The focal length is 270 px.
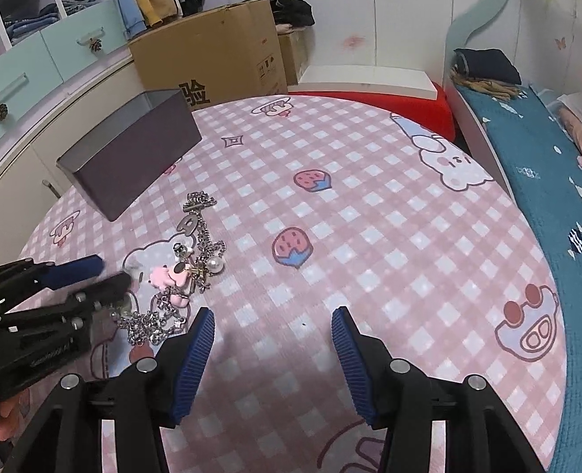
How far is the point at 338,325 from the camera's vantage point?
11.4 cm

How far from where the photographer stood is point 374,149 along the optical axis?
0.773 feet

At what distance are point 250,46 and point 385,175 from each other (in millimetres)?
741

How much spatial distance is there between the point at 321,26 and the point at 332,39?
92 mm

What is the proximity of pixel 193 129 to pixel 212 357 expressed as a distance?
0.241 m

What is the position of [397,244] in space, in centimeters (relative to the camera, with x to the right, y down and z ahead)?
(7.0, 0.5, 17.2)

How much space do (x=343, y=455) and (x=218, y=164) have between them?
25.3cm

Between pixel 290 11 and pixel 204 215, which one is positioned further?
pixel 290 11

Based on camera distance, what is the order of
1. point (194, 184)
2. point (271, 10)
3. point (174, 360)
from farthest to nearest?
point (271, 10) > point (194, 184) > point (174, 360)

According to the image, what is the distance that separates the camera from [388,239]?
17.5 cm

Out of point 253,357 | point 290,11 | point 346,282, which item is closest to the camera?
point 253,357

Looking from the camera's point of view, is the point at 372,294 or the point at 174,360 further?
the point at 372,294

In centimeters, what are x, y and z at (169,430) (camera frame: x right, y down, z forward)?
(-6.7, 10.9, 11.5)

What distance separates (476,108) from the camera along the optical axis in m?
0.820

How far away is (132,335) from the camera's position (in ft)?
0.507

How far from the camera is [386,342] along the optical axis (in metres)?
0.135

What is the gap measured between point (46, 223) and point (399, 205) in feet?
1.361

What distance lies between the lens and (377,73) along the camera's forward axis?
3.691ft

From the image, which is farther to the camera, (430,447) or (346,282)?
(346,282)

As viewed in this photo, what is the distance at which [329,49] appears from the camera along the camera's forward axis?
1198 millimetres

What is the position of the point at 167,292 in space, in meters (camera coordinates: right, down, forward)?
(-0.085, 0.038, 0.173)

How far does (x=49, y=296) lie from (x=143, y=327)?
0.447 ft

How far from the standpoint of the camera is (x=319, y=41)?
1170 mm
